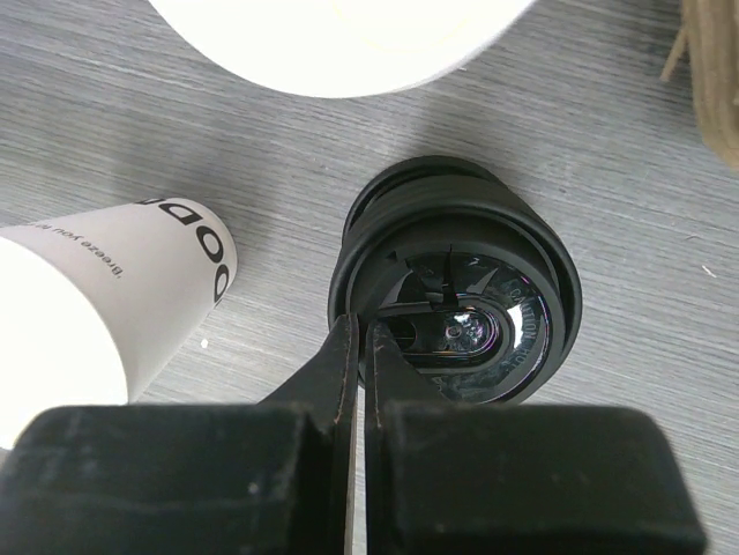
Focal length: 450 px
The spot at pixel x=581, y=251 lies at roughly 0.210 meters from the camera.
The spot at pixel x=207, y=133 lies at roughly 0.222 meters from the camera.
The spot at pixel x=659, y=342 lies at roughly 0.220 meters from the camera.
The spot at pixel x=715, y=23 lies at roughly 0.124 meters from the camera.
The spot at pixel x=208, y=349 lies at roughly 0.274 meters from the camera.
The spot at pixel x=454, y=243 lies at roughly 0.136 meters from the camera.
